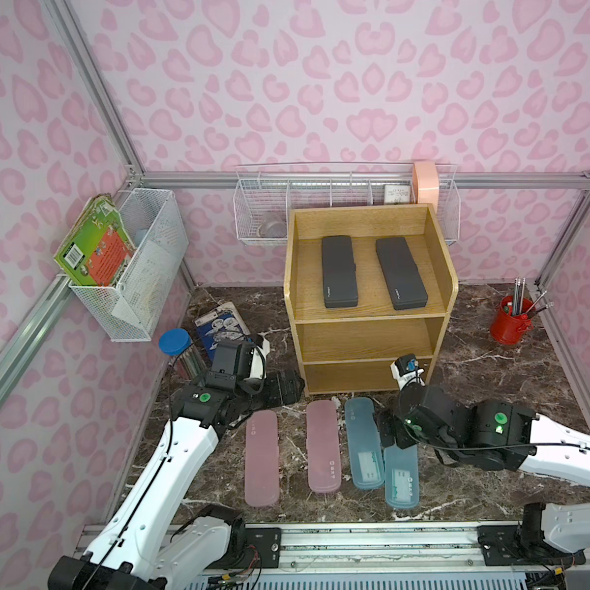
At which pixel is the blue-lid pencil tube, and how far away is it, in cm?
(186, 362), 87.5 cm
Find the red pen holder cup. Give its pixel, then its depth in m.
(511, 321), 1.027 m
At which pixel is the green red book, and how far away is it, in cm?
(96, 248), 73.3 cm
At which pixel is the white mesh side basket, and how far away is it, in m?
(130, 309), 0.736 m
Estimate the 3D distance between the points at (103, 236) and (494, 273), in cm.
111.4
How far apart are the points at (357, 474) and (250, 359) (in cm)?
40.2
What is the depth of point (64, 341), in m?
0.741
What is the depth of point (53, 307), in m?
0.669
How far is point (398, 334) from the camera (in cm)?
89.0
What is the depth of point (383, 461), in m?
0.850
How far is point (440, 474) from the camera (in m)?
0.846
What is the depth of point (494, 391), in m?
0.982
